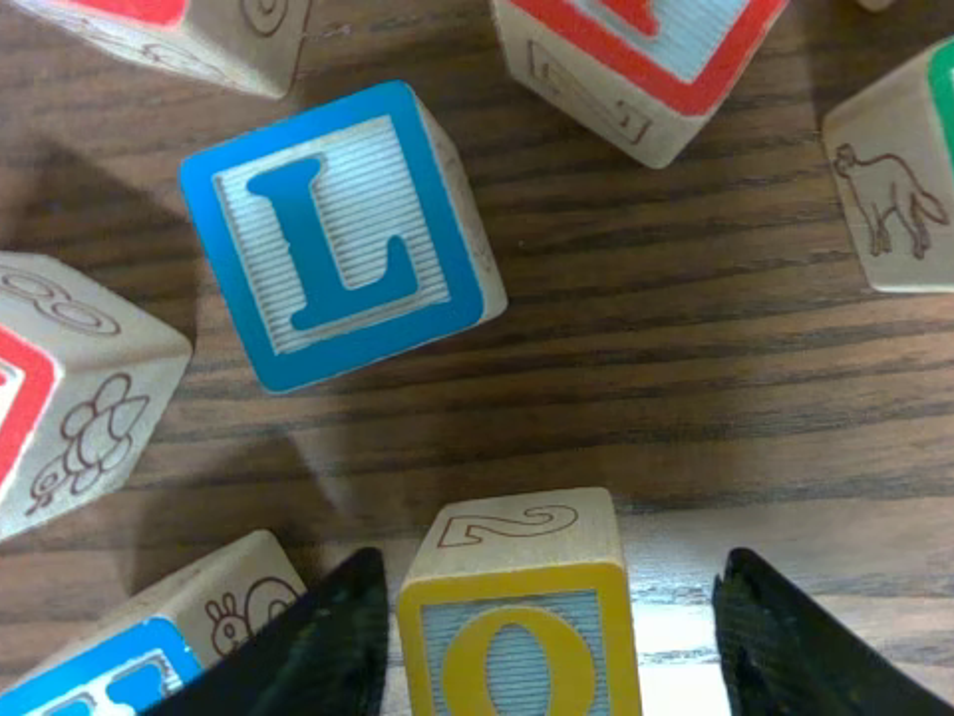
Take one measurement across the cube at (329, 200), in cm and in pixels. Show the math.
Real size ≈ 3.0 cm
Opposite edges: (299, 117), (386, 356)
Apparent size = sqrt((386 - 299)^2 + (356 - 117)^2) = 254 px
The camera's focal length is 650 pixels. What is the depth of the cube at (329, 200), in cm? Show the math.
Distance from the camera = focal length * real size / apparent size = 650 * 3.0 / 254 = 7.7 cm
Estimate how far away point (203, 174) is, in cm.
7.6
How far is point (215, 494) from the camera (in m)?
0.112
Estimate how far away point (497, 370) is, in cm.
10.8
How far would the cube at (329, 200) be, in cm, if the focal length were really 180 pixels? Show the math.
Distance from the camera = focal length * real size / apparent size = 180 * 3.0 / 254 = 2.1 cm
